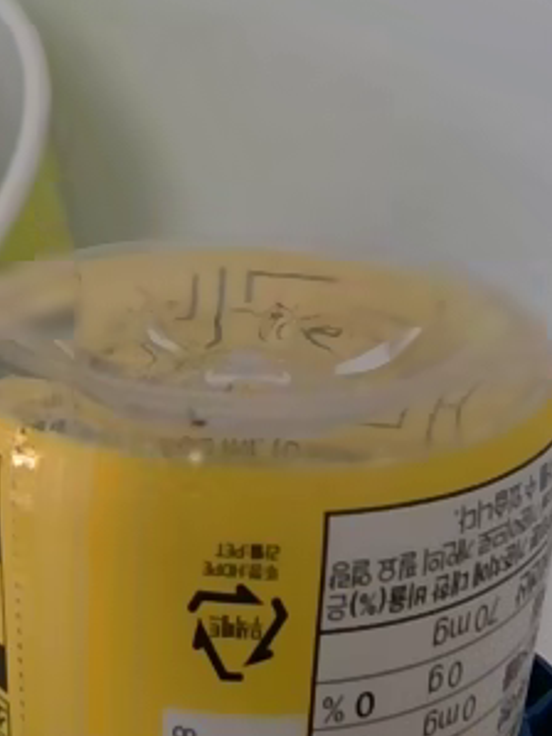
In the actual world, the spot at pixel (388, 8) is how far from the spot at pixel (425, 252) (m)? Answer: 0.123 m.
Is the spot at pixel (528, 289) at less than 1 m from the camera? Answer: Yes.
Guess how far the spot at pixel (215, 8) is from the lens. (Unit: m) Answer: 0.311 m.
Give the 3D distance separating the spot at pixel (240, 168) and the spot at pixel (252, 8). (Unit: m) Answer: 0.074 m.
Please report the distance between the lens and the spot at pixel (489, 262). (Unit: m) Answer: 0.410 m.
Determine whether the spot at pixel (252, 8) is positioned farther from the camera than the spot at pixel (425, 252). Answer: No.
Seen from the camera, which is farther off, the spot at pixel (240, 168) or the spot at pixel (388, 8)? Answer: The spot at pixel (240, 168).
